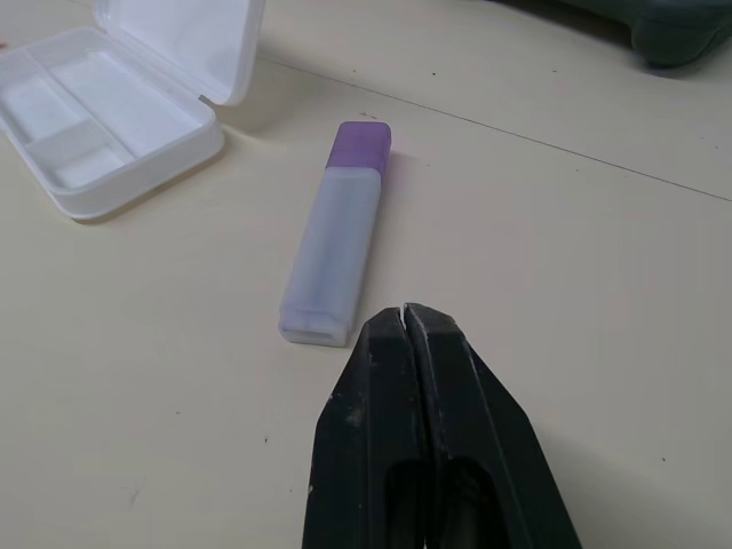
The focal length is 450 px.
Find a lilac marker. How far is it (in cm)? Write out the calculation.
Pixel: (335, 240)
Edges: (307, 225), (369, 240)
Apparent span = √((369 − 307)² + (240 − 225)²) = 64 px
True span ≈ 2.6 cm
Depth = focal length × true span / apparent span = 450 × 2.6 / 64 = 18.3 cm
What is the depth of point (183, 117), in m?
0.241
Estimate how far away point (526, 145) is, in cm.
22.4
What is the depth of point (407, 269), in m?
0.173
